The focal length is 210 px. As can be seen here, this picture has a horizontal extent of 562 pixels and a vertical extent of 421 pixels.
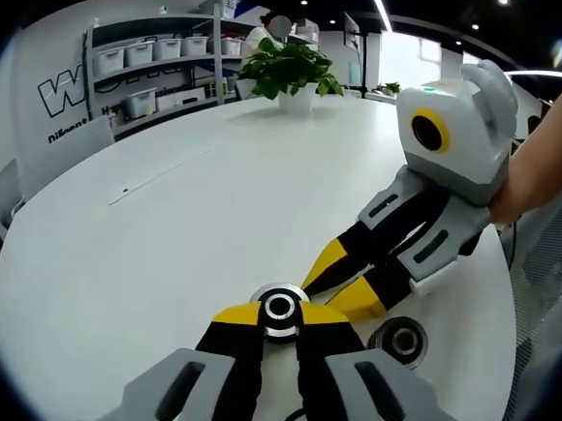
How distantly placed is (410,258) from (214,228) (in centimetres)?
18.6

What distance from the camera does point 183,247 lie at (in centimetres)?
19.1

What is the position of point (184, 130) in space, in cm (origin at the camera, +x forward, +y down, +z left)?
(59.8, -26.9, 32.6)

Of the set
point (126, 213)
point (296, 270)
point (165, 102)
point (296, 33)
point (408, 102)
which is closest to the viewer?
point (408, 102)

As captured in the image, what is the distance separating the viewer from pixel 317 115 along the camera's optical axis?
0.691 m

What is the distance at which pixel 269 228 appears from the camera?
0.213 m

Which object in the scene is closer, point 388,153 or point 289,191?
point 289,191

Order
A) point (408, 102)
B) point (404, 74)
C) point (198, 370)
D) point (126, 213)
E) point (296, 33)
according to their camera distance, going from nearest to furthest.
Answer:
point (198, 370), point (408, 102), point (126, 213), point (296, 33), point (404, 74)

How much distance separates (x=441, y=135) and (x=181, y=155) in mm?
452

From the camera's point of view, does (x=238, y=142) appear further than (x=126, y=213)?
Yes

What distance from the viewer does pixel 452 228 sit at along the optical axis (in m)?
0.087

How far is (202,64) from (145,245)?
301.0 cm

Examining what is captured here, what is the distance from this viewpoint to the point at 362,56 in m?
1.467

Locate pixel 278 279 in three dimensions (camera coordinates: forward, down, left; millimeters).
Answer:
(163, 57, 2)

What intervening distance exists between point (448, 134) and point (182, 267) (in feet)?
0.731

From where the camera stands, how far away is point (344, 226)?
212 millimetres

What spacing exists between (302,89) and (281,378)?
77.3 centimetres

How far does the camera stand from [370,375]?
0.047m

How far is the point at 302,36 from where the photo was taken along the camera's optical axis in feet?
9.813

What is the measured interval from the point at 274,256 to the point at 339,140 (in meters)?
0.366

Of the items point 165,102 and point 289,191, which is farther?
point 165,102

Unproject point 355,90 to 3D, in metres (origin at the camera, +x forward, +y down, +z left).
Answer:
(1.692, -1.199, -0.727)

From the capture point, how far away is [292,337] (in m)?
0.110
